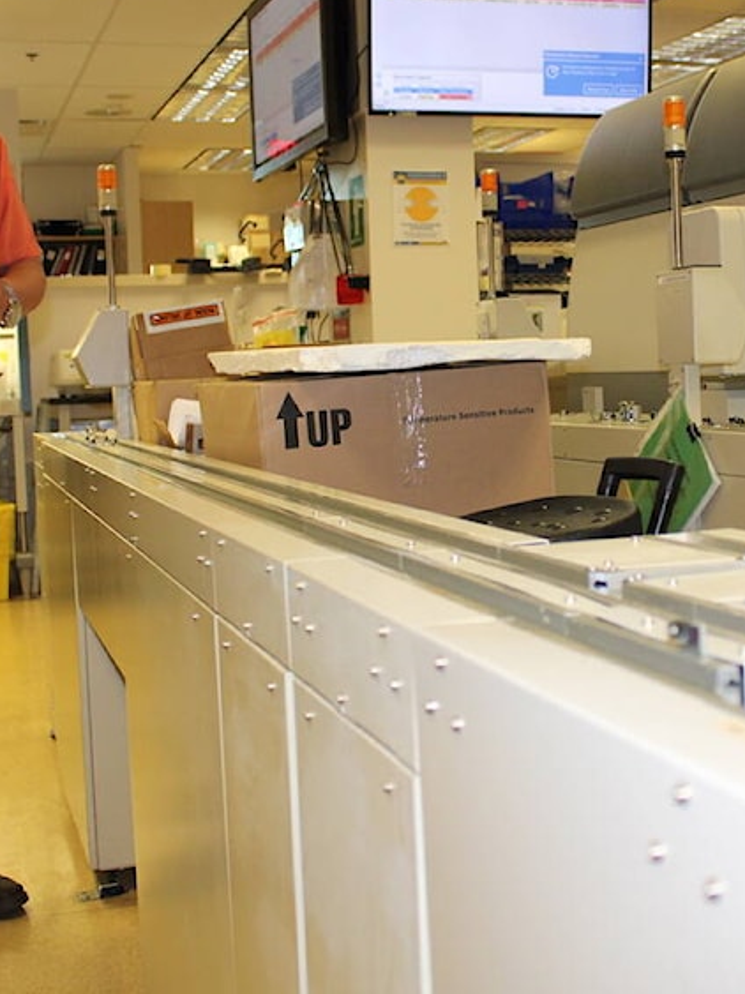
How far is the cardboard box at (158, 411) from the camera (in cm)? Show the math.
Edges: (132, 396), (199, 396)
Actual size ≈ 13.3 cm
Apparent size = 199 - 132 = 67 px
Focal length ≈ 1400 px
Distance = focal length × actual size / apparent size = 1400 × 13.3 / 67 = 277.9 cm
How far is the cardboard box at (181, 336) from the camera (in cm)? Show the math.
Edges: (131, 341), (233, 341)
Actual size ≈ 22.0 cm
Apparent size = 233 - 131 = 102 px
Distance = focal length × actual size / apparent size = 1400 × 22.0 / 102 = 302.0 cm
